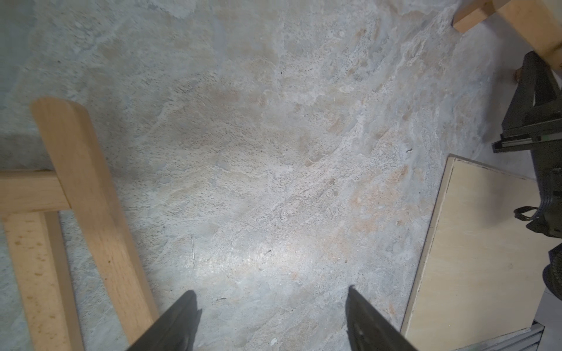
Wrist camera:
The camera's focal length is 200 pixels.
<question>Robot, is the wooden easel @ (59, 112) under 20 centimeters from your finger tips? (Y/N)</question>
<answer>Y</answer>
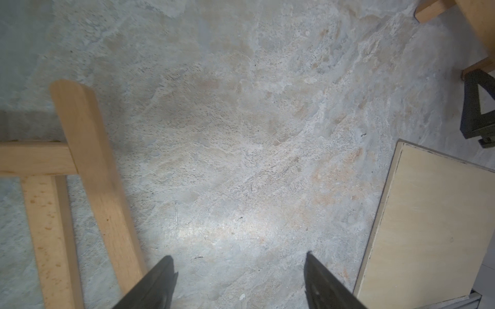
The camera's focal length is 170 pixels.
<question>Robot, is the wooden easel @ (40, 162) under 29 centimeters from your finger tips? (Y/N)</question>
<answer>Y</answer>
